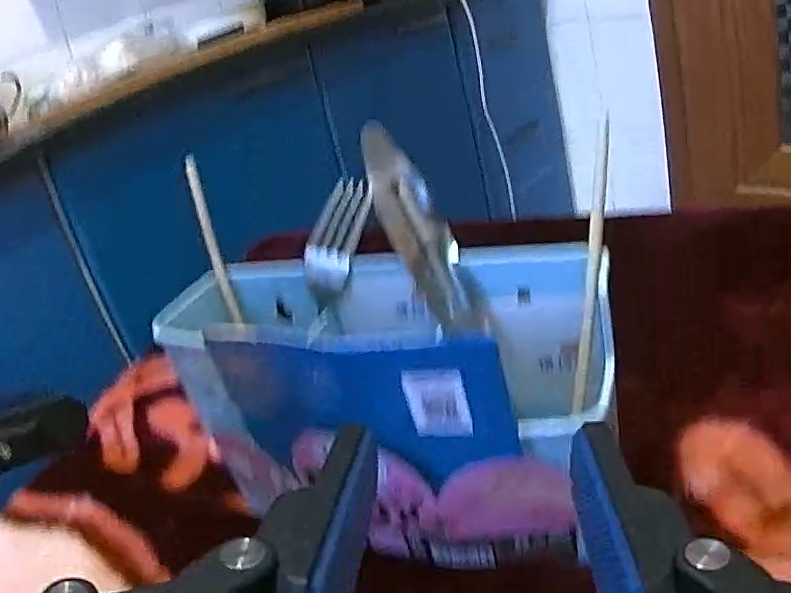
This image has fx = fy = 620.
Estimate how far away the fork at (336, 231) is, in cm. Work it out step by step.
Actual size ≈ 5.9 cm
Edges: (316, 303), (352, 179)
Size in the image = √((352 − 316)² + (303 − 179)²) = 129 px
Depth = focal length × actual size / size in the image = 620 × 5.9 / 129 = 28.4 cm
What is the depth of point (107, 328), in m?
0.72
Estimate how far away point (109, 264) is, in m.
0.71
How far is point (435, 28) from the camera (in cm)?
115.9
